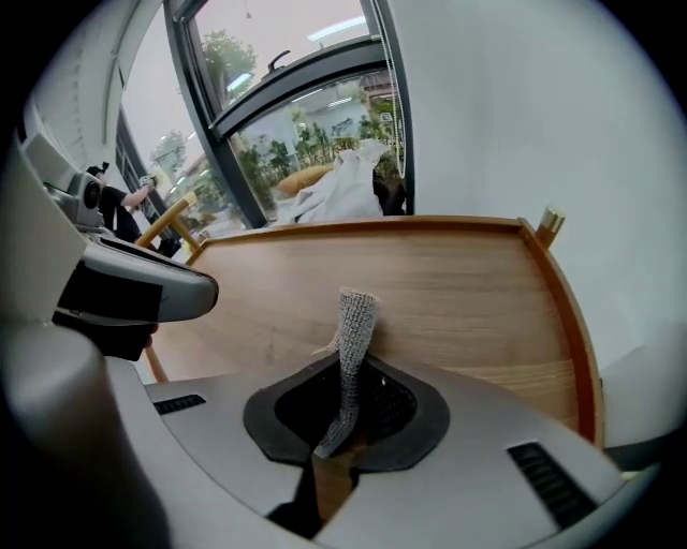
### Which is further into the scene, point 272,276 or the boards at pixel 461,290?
Point 272,276

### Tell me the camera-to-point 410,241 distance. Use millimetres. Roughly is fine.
171 millimetres

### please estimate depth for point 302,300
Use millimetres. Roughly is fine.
155 millimetres

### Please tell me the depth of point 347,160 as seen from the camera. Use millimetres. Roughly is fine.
373 millimetres

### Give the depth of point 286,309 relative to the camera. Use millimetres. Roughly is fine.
153 millimetres

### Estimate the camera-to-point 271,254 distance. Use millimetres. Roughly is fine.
225 millimetres

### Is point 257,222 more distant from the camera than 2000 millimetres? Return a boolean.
False

